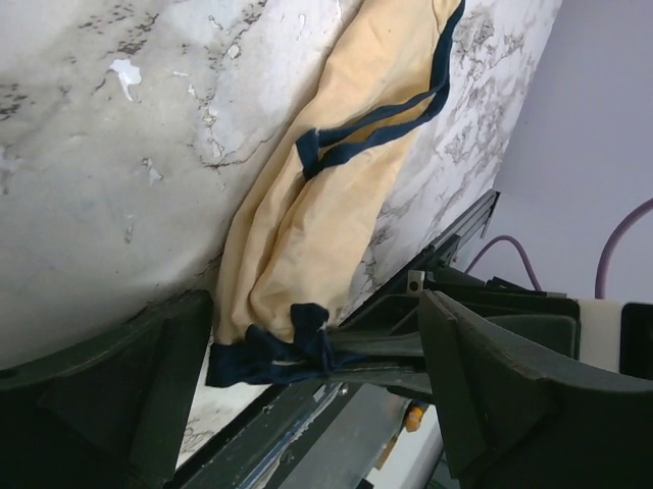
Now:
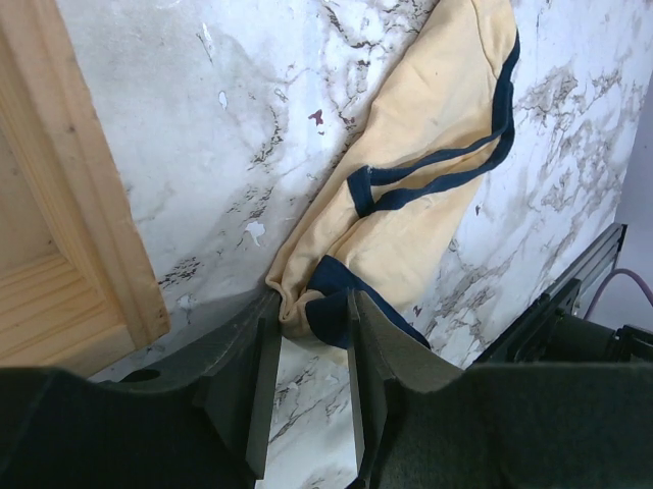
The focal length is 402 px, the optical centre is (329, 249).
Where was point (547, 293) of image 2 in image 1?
[432, 245]
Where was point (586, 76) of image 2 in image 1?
[500, 29]
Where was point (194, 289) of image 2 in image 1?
[15, 139]
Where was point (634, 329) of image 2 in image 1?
[501, 280]
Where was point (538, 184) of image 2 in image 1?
[445, 129]
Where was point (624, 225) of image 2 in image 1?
[498, 193]
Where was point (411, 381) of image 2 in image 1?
on the gripper
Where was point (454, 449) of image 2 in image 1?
on the gripper
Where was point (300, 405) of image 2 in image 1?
hidden
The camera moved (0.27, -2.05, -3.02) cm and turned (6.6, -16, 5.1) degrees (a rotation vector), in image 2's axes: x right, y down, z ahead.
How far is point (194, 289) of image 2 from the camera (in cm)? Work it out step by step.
In image 1: (15, 139)
Lens distortion: small
Corrected for the turn = (15, 139) rotated by (-6.6, 16, -5.1) degrees = (166, 219)
Shift in y = 219 − 289 = -70 px
Pixels from centre = 219 − 249 = -30 px
Depth = (focal length × move down − pixels from centre × move ahead) / shift = (402 × (-2.05) − (-30) × (-3.02)) / (-70) = (-824.1 − 90.6) / (-70) = -914.7 / (-70) = 13.1 cm
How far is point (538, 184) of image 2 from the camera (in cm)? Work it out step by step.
In image 1: (445, 129)
Lens distortion: small
Corrected for the turn = (445, 129) rotated by (-6.6, 16, -5.1) degrees = (564, 150)
Shift in y = 150 − 184 = -34 px
Pixels from centre = 150 − 249 = -99 px
Depth = (focal length × move down − pixels from centre × move ahead) / shift = (402 × (-2.05) − (-99) × (-3.02)) / (-34) = (-824.1 − 298.98) / (-34) = -1123.08 / (-34) = 33.0 cm
